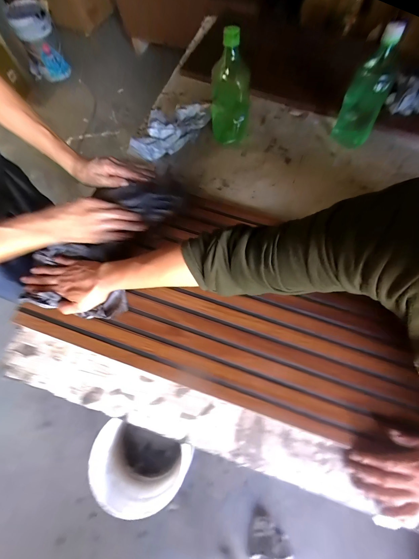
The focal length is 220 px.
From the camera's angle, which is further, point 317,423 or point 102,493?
point 102,493

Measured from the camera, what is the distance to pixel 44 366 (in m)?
0.385

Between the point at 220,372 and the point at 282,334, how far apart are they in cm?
12.8

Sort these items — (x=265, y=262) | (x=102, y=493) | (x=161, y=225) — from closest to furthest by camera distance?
(x=265, y=262)
(x=161, y=225)
(x=102, y=493)

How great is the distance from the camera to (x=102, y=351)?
1.247 ft

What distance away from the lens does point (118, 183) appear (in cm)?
49.1

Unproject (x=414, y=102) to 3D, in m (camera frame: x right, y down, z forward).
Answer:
(0.573, -0.496, 0.615)

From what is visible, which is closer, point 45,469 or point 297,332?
point 297,332

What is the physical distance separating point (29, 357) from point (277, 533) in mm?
1220

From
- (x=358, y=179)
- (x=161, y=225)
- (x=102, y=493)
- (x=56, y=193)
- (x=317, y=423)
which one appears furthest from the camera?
(x=56, y=193)

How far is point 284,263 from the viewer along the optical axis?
0.754ft

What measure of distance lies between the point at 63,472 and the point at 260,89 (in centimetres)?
168.2

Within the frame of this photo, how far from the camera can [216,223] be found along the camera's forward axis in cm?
47.1

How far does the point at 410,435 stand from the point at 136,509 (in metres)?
0.785

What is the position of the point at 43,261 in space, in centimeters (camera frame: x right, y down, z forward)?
(-31.7, -3.5, 42.8)

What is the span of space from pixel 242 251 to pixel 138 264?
0.553 ft

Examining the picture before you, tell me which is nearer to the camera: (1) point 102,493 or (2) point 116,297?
(2) point 116,297

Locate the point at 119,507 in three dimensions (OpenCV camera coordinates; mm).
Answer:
(-276, 698, 670)

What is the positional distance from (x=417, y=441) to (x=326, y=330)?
189mm

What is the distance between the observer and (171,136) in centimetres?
51.2

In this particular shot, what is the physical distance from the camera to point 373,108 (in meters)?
0.517

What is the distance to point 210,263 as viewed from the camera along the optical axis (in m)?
0.279

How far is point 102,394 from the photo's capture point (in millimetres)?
372
